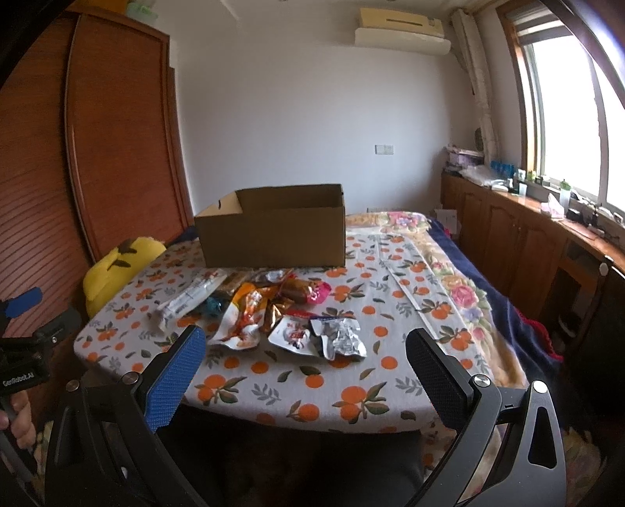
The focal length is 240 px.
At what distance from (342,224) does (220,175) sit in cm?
210.8

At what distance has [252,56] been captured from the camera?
161.9 cm

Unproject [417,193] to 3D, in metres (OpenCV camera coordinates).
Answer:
(1.028, -0.593, 2.150)

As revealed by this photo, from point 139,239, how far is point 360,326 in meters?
0.839

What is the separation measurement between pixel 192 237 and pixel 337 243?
3.473 ft

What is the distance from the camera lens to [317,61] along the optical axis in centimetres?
164.9

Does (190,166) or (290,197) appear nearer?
(290,197)

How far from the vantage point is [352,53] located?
159.1 centimetres

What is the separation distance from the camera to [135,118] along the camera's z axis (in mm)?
791

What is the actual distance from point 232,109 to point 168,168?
1137 mm

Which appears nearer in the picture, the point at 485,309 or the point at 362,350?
the point at 362,350

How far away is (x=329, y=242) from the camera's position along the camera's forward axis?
0.454 meters

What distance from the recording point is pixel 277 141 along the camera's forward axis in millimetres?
2015

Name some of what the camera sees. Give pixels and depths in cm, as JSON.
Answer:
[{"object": "white-red packet", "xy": [293, 335], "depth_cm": 29.1}, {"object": "orange packet", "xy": [242, 319], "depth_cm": 32.4}, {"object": "silver packet", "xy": [340, 335], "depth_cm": 28.6}, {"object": "flowered bedspread", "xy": [449, 281], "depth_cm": 81.9}, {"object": "orange-print cloth", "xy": [351, 375], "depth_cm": 25.1}, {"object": "yellow plush toy", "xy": [117, 268], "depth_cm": 62.6}]

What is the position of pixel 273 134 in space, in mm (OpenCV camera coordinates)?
(-345, -1089, 1983)

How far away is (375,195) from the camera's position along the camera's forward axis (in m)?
2.197

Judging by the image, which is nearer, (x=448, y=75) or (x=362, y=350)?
(x=362, y=350)

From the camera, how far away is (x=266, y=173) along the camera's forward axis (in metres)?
2.151
